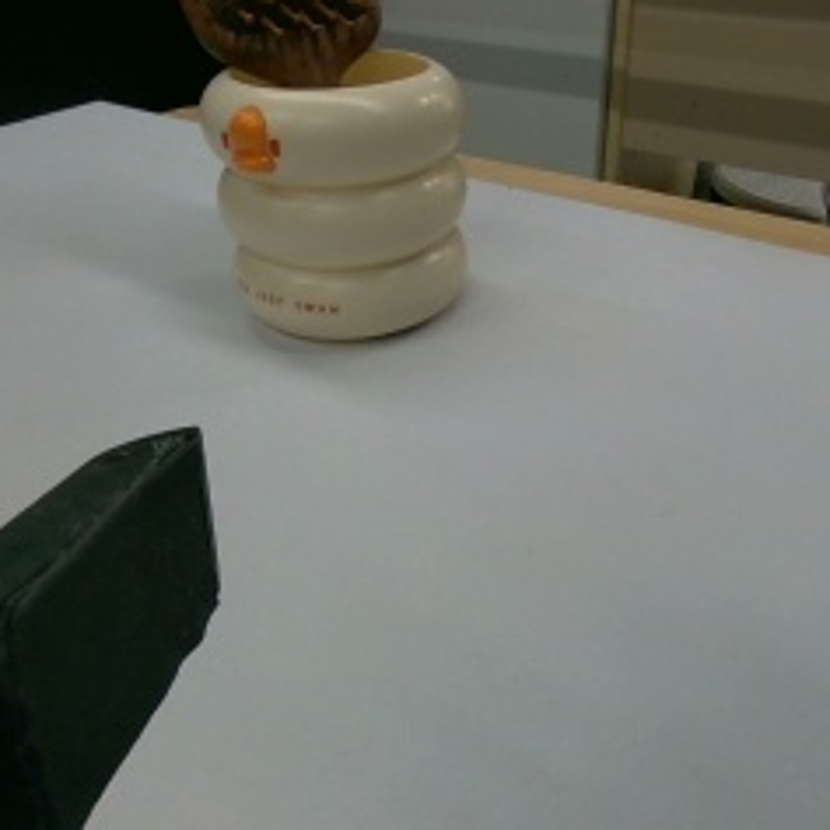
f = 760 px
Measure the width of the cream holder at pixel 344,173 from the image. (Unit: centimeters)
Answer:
Approx. 9.6 centimeters
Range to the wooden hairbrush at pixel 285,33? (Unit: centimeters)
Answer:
Approx. 27.7 centimeters
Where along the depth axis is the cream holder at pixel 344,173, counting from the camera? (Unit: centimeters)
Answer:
Approx. 27.3 centimeters
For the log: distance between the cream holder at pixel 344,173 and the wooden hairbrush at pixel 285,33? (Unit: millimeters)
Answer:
Approx. 58 millimeters
